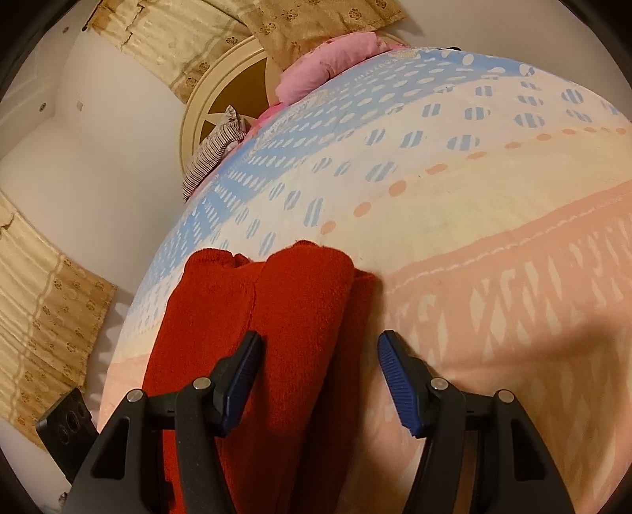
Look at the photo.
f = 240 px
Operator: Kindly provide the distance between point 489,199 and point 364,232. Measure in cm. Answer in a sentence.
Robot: In the real scene, point 489,199 and point 364,232 are separated by 8.7 cm, point to point.
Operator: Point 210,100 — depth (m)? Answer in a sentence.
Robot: From where the picture was taken, point 210,100 is about 1.207 m away.
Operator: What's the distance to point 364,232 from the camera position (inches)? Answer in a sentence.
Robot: Looking through the camera, point 364,232 is about 6.4 in away.
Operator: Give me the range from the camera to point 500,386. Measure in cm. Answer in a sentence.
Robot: The range from the camera to point 500,386 is 6.7 cm.
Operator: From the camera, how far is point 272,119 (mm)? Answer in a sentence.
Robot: From the lens, point 272,119 is about 926 mm away.
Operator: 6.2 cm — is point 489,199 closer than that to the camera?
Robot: no
